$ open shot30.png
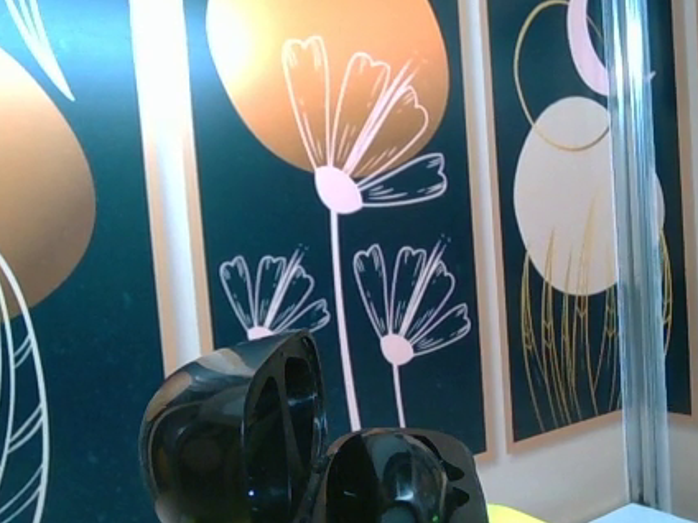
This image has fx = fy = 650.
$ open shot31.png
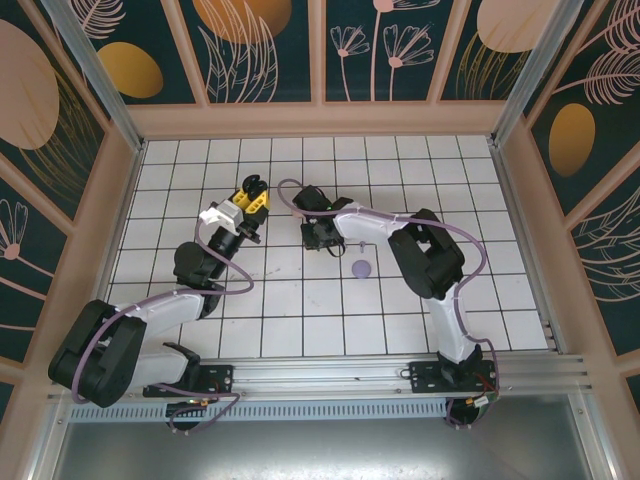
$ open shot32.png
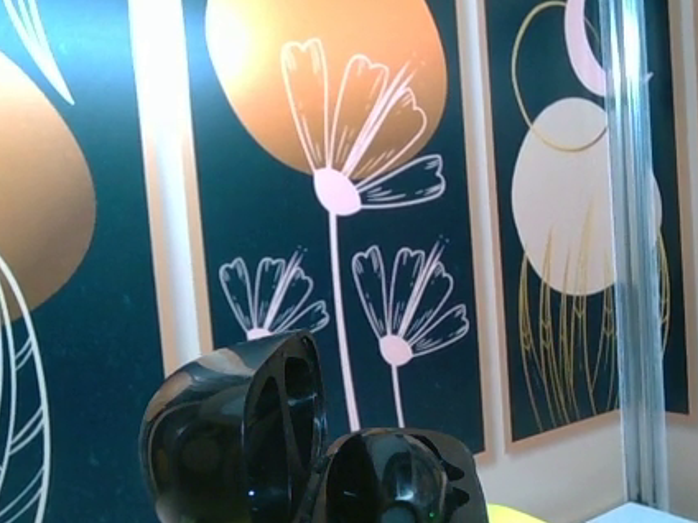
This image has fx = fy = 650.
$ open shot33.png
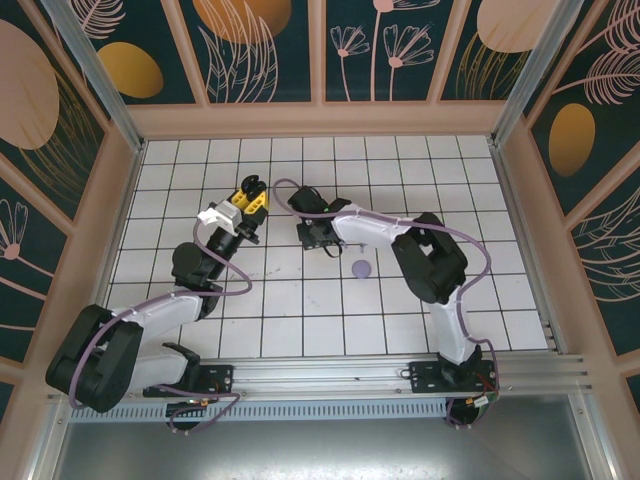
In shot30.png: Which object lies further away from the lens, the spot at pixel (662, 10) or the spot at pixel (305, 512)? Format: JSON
{"answer": "spot at pixel (662, 10)"}
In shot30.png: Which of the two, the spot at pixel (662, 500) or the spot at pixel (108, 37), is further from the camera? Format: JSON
{"answer": "spot at pixel (662, 500)"}
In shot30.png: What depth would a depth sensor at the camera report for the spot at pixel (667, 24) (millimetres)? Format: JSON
{"answer_mm": 817}
